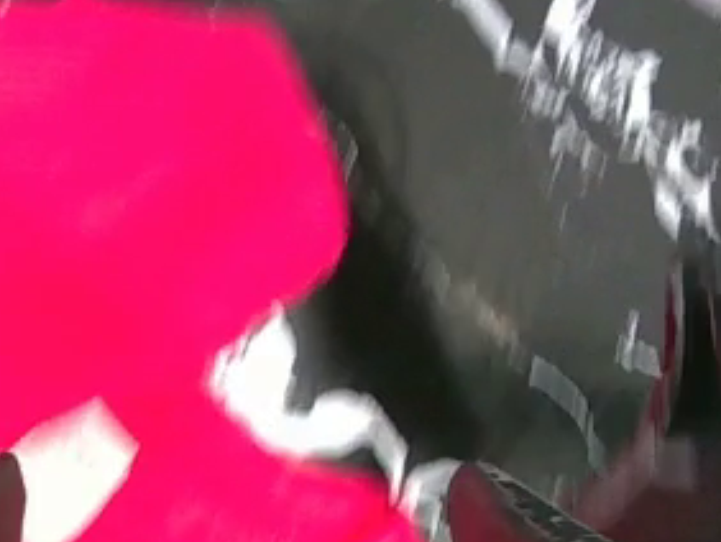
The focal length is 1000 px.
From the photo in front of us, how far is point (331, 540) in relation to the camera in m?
0.27

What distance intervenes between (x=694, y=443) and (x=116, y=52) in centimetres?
15.4

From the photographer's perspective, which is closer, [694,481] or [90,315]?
[694,481]

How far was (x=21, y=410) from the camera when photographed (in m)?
0.23

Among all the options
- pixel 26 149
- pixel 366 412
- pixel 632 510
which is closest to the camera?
pixel 632 510

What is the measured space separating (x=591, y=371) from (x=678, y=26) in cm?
10.9

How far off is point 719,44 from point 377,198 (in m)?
0.13

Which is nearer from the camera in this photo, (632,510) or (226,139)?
(632,510)

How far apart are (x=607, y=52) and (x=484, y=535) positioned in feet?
0.69

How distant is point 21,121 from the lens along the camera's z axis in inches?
8.88

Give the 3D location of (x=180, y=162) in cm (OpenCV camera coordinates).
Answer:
(-4.4, -2.6, 24.0)

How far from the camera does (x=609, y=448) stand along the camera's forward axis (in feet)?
1.03

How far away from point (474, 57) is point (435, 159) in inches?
1.24

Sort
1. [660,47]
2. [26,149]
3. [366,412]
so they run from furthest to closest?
[660,47]
[366,412]
[26,149]

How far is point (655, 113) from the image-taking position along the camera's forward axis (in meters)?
0.32

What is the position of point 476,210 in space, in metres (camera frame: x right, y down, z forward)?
(0.032, -0.017, 0.293)

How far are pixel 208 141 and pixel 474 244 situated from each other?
0.289 ft

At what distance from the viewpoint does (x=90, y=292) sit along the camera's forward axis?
9.15 inches

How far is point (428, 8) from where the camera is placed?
0.29 meters

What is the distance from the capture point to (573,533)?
11.6 centimetres

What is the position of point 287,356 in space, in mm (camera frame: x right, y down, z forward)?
(-20, 23, 267)

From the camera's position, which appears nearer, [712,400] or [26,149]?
[712,400]

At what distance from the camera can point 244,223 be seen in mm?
244
